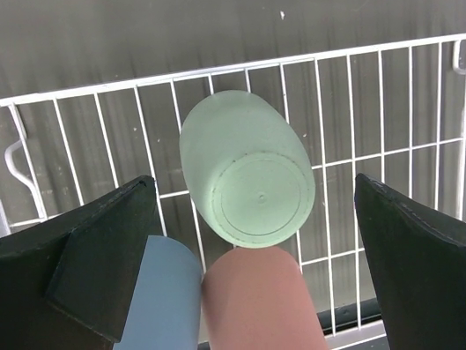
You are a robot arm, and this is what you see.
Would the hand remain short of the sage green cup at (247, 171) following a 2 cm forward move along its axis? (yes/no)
no
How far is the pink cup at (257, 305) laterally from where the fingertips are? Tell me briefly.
0.3 cm right or so.
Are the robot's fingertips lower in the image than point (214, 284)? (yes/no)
No.
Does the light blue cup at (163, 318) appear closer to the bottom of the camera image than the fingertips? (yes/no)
Yes.
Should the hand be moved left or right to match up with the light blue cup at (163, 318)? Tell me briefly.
Looks like left.
